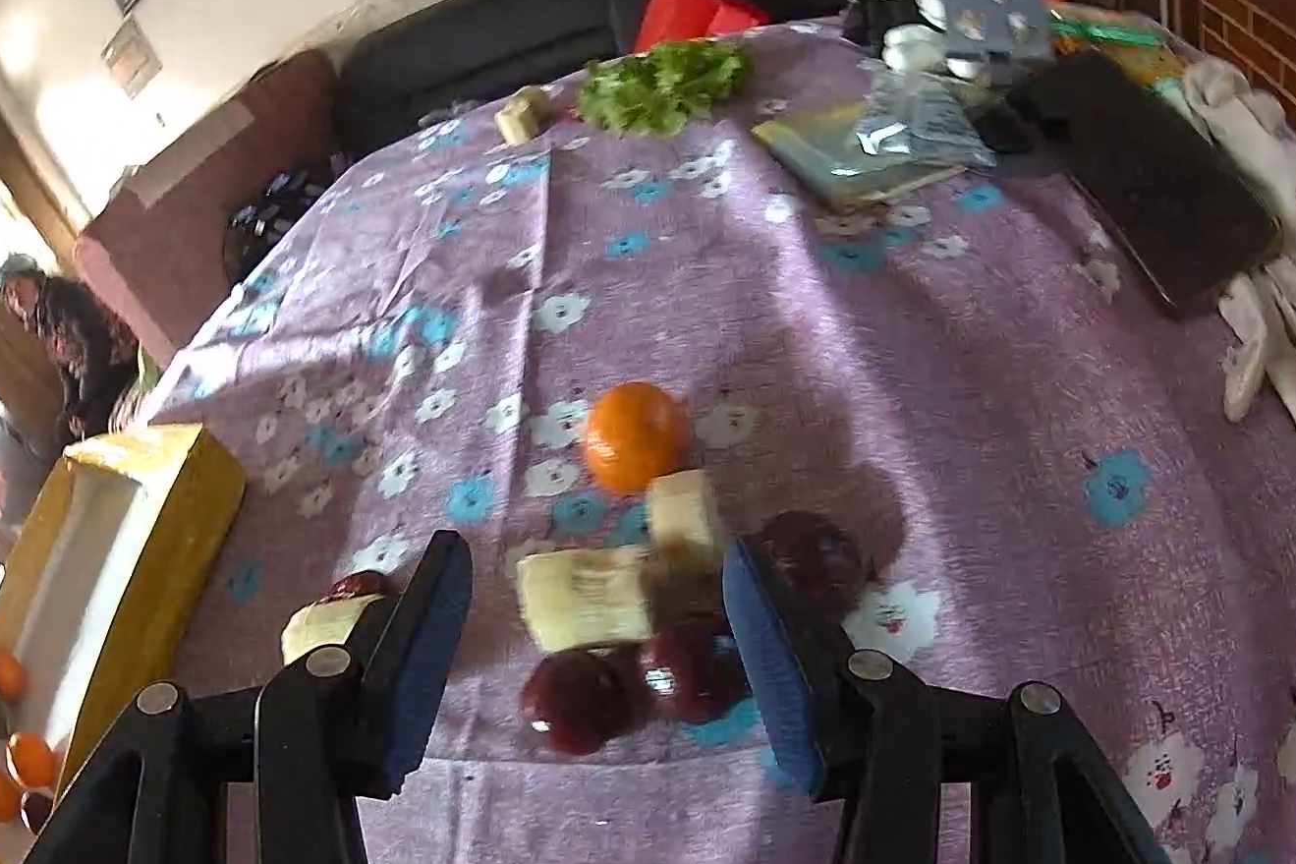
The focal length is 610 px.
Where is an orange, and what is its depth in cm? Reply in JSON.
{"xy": [639, 432], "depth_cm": 17.9}
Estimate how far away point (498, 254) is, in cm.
34.6
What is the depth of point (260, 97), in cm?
134.4
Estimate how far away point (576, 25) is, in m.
1.203
